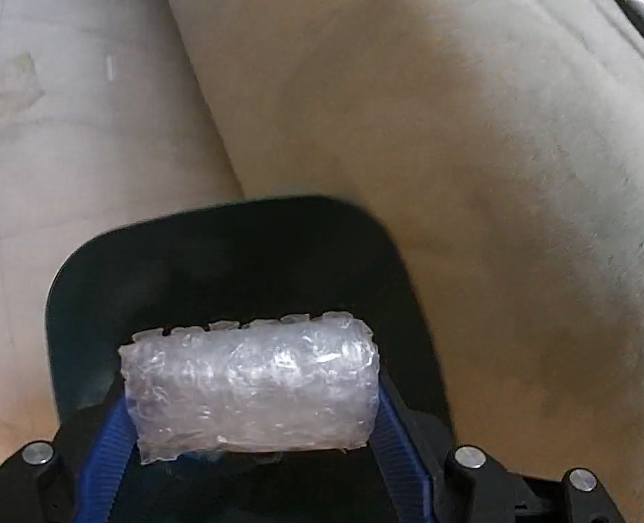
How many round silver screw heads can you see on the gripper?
There are three round silver screw heads.
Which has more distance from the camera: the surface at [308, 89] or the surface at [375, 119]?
the surface at [308, 89]
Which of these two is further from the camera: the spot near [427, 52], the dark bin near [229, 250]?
the dark bin
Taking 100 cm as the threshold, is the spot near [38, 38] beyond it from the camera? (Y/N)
N
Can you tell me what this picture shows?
A gripper with blue pads has a roll-shaped bundle of clear bubble wrap between its fingers, with a dark, rounded-corner shape like a tray or bin behind it and beige surfaces around.
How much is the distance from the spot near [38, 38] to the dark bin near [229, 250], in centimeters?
~64.0 cm
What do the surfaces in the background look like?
Pale beige and tan surfaces
